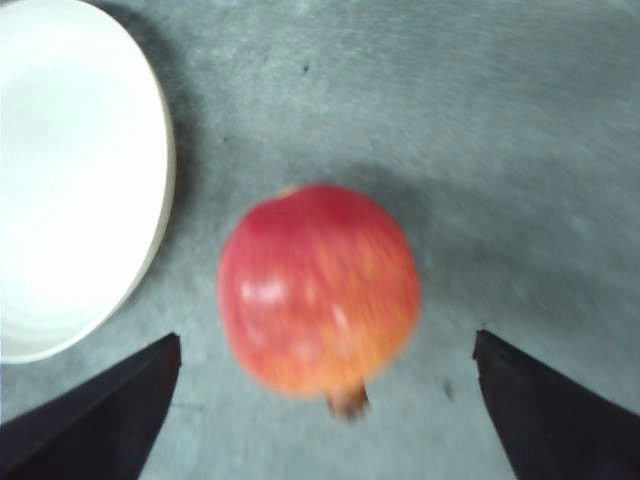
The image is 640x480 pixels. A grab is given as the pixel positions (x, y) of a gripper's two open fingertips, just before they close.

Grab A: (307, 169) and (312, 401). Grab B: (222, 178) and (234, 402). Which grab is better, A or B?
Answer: A

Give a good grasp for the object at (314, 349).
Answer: [[316, 166], [328, 405]]

